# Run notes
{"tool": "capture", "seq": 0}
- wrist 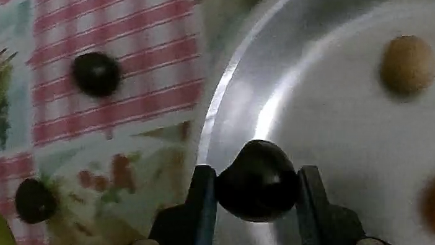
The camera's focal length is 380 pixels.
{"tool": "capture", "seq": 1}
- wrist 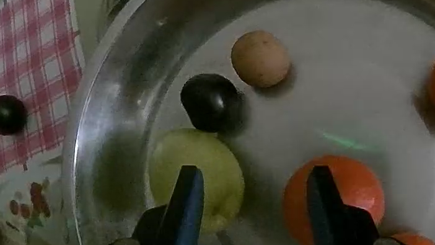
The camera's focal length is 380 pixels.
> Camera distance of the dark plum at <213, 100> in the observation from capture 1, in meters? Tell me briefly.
The dark plum at <213, 100> in the observation from capture 1 sits about 0.168 meters away.
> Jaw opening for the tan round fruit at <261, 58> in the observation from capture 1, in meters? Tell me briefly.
0.030 meters wide.
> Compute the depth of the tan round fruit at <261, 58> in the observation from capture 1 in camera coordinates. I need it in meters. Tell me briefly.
It's 0.163 meters away.
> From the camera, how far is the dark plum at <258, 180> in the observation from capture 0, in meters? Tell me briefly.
About 0.112 meters from the camera.
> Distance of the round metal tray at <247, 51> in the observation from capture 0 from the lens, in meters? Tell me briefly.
About 0.168 meters.
